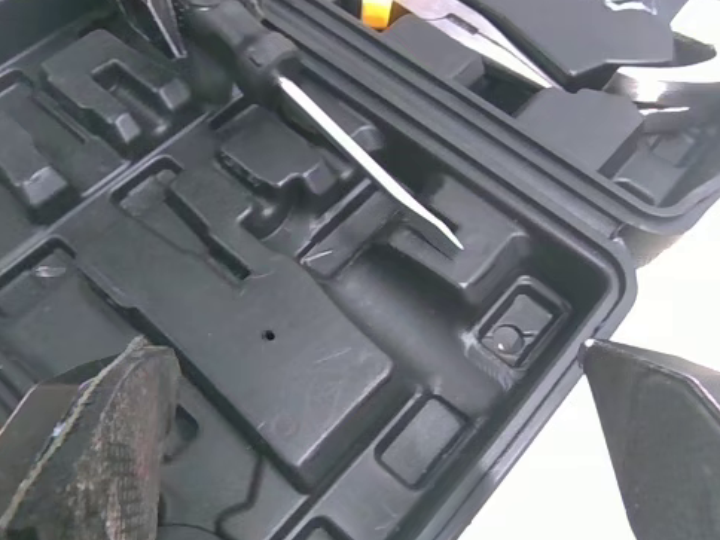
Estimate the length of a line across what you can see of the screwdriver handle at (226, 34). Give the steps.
Actual size ≈ 1.5 cm
Opposite edges: (209, 52), (249, 12)
Apparent size = sqrt((249 - 209)^2 + (52 - 12)^2) = 57 px
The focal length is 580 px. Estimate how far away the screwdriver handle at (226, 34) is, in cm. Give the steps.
Distance from the camera = focal length * actual size / apparent size = 580 * 1.5 / 57 = 15.3 cm
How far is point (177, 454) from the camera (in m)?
0.137
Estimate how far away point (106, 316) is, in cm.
14.9
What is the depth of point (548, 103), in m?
0.174
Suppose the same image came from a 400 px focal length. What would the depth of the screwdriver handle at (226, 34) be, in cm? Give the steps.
Distance from the camera = focal length * actual size / apparent size = 400 * 1.5 / 57 = 10.5 cm
